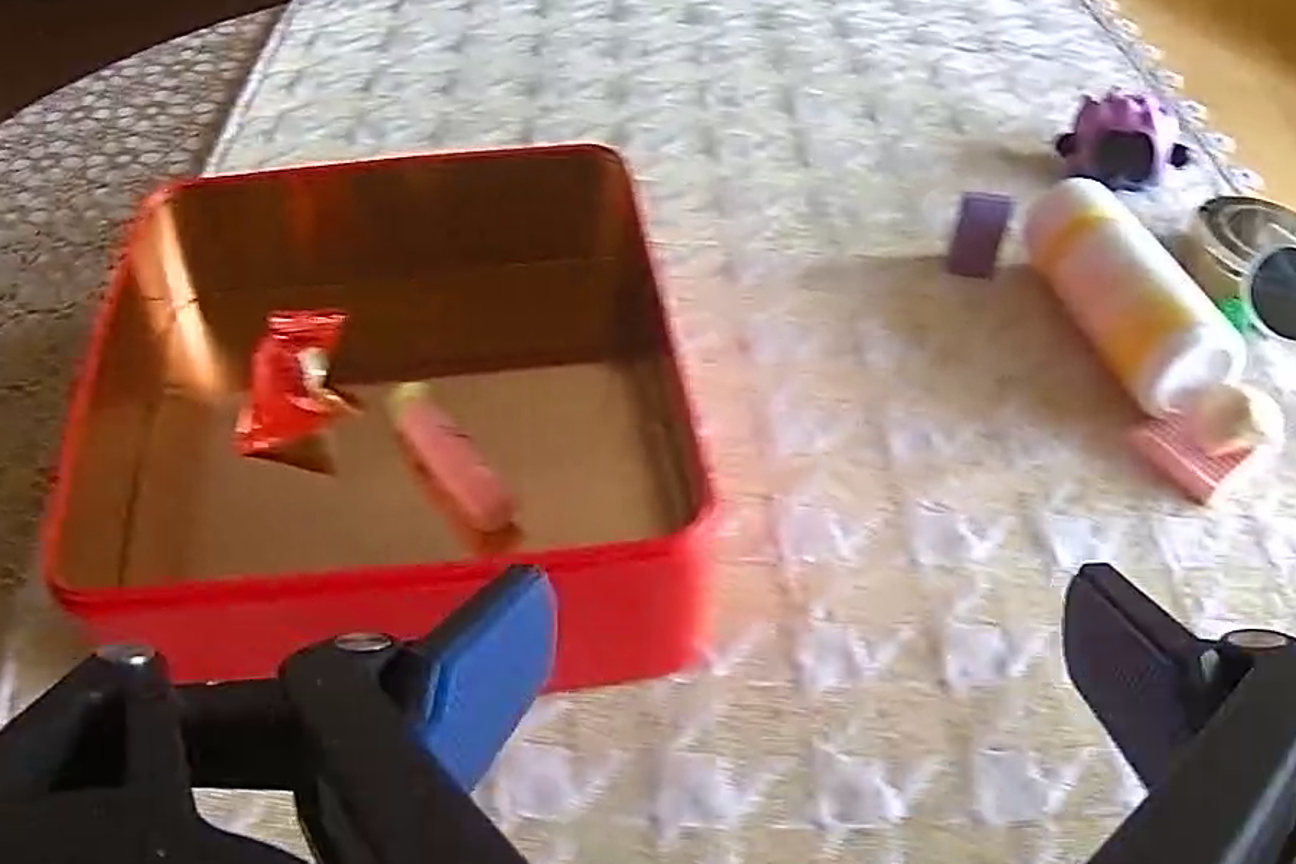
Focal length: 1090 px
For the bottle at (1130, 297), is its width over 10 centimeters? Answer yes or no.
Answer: no
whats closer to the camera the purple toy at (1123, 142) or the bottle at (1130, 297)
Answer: bottle
